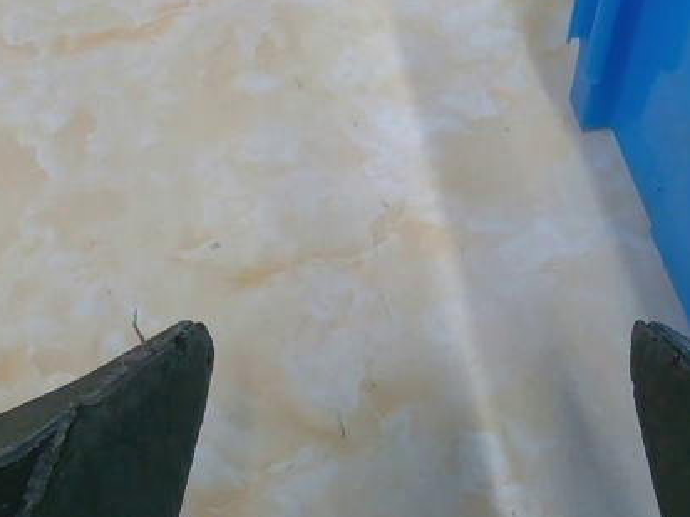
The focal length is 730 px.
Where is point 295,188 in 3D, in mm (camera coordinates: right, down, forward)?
(-16, -24, 254)

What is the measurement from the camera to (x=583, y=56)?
22.4 cm

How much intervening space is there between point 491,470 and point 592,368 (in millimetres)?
43

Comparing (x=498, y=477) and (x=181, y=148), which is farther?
(x=181, y=148)

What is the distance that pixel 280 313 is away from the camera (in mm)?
230

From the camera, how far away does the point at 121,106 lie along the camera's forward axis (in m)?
0.282

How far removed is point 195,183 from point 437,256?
0.296 feet

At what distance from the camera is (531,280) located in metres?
0.225

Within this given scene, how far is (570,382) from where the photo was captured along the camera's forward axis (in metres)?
0.207

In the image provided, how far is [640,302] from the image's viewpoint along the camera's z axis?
0.217 m

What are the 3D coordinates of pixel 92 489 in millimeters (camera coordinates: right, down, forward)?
(-33, 31, 101)

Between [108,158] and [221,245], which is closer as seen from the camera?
[221,245]

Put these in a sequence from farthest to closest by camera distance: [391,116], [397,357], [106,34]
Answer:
1. [106,34]
2. [391,116]
3. [397,357]

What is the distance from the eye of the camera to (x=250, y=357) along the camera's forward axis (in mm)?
223

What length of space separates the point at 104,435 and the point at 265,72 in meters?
0.204

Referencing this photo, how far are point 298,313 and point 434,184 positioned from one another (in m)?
0.065

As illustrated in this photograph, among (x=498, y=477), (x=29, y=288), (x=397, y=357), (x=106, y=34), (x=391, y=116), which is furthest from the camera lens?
(x=106, y=34)

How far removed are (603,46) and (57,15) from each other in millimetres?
226

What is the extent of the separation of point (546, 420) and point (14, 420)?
0.147 metres

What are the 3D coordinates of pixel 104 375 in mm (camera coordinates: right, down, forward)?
(-37, 18, 116)

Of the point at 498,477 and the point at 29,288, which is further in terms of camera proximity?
the point at 29,288

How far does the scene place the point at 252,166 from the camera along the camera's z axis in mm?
261

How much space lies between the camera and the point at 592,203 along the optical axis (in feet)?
0.777
